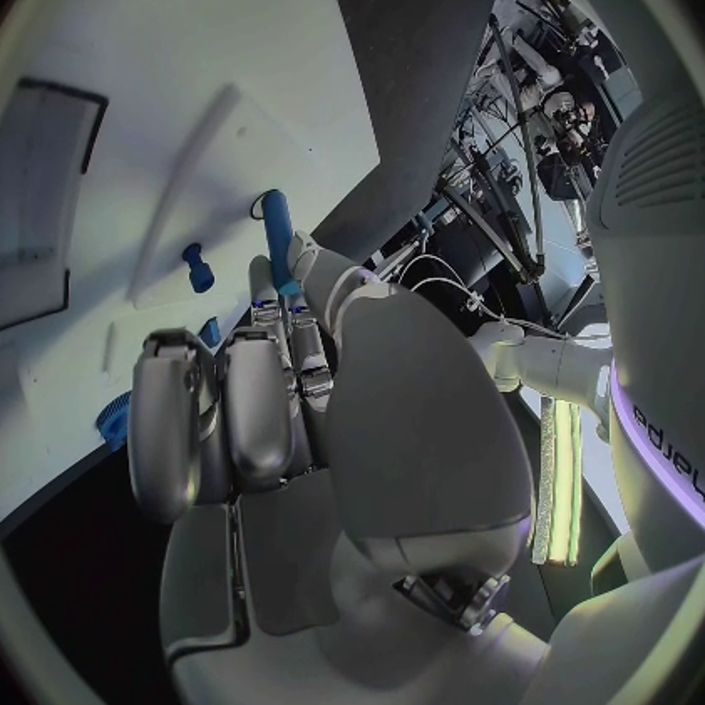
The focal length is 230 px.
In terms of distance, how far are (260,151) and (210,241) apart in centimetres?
5.1

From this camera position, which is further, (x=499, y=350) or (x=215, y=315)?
(x=499, y=350)

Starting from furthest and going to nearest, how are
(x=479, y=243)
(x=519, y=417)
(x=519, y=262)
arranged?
1. (x=519, y=417)
2. (x=479, y=243)
3. (x=519, y=262)

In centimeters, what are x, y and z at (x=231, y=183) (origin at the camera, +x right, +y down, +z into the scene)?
(-6.0, -6.6, 8.9)

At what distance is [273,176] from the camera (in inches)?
4.29

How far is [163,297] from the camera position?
0.110 meters

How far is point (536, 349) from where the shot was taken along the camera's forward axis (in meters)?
0.351

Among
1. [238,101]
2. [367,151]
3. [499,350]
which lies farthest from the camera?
[499,350]

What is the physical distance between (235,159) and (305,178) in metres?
0.062

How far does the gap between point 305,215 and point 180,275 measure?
11.0 centimetres

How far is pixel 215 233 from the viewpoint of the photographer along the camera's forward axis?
107mm

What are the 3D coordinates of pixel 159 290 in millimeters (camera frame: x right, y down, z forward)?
(-114, -28, 103)

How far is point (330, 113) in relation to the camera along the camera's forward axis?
0.321ft

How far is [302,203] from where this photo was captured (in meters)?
0.156

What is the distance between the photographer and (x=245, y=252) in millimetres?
148

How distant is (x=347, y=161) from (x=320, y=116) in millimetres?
61

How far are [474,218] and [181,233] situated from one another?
2.080ft

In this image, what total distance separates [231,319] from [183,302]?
10.8cm

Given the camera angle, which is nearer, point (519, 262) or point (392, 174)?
point (392, 174)

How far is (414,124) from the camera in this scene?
0.167 m

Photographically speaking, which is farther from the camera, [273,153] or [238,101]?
[273,153]

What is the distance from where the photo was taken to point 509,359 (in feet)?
1.273

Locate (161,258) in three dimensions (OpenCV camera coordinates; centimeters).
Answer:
(-9.8, -3.7, 8.7)
